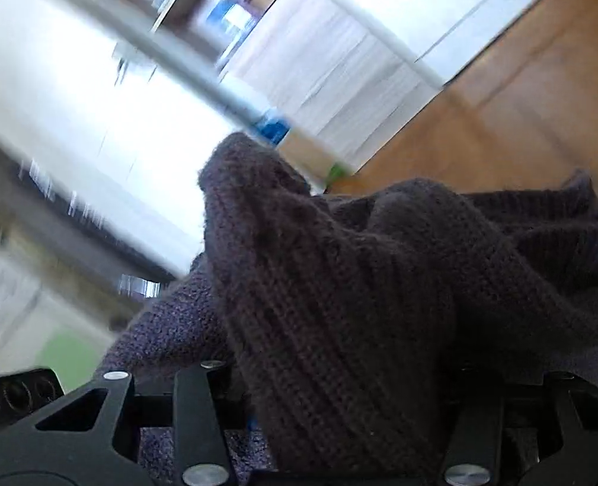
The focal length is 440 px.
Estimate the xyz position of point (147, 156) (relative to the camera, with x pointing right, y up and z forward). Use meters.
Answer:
(-0.647, 0.363, 1.787)

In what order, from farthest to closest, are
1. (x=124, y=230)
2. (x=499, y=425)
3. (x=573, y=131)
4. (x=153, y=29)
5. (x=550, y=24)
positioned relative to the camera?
(x=124, y=230) → (x=153, y=29) → (x=550, y=24) → (x=573, y=131) → (x=499, y=425)

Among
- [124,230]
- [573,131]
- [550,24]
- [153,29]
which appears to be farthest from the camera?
[124,230]

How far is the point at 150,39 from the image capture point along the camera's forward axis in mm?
1465

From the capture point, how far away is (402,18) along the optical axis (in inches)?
49.67

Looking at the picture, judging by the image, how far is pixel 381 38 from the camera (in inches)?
51.66

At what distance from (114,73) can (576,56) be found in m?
1.572

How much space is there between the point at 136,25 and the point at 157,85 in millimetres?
256

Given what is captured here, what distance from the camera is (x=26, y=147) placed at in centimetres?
186.7

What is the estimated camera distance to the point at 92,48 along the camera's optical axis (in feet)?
4.920

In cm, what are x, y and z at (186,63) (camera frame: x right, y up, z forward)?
(-42.9, 66.3, 152.3)

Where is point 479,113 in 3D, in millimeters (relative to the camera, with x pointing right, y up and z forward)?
(461, 339, 1047)

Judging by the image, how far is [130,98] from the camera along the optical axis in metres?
1.620

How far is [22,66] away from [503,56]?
191.5 cm

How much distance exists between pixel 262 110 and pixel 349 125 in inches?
13.33

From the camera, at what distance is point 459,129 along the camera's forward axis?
1.100 meters

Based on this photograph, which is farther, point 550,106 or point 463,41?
point 463,41

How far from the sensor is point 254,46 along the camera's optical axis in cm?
139.9

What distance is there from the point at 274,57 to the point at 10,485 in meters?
1.517

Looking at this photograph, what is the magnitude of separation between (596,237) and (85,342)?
5.229 feet

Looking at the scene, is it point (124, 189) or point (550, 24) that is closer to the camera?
point (550, 24)

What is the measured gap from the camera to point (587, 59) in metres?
0.754
